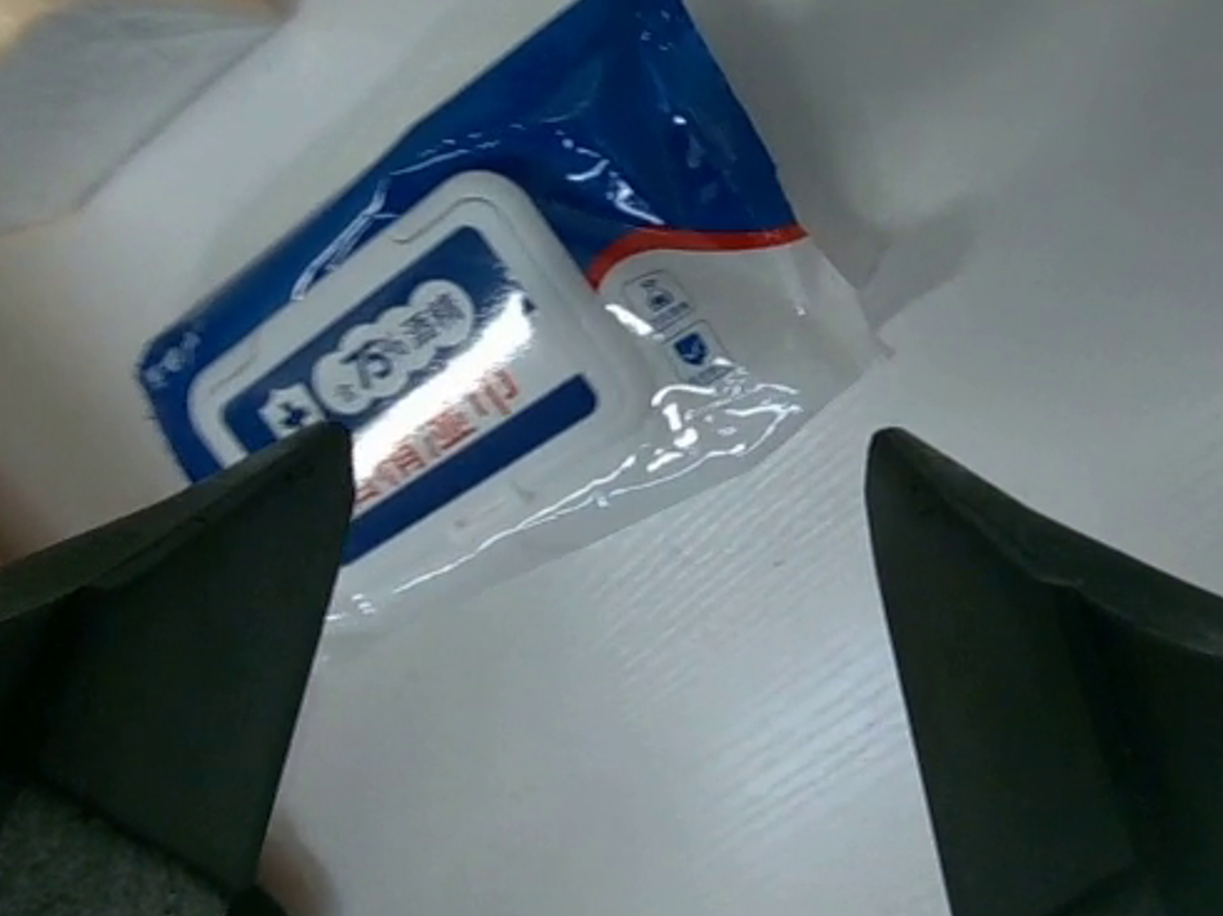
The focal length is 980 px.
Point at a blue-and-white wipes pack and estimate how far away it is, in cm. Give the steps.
Position in the image: (567, 310)
Edges: (381, 159), (650, 513)
Apparent size = sqrt((650 - 381)**2 + (513 - 159)**2) = 445 px
Real size ~ 9.2 cm
Depth = focal length * real size / apparent size = 980 * 9.2 / 445 = 20.3 cm
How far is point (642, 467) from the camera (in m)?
0.200
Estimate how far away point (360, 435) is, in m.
0.206
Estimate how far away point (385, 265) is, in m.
0.196
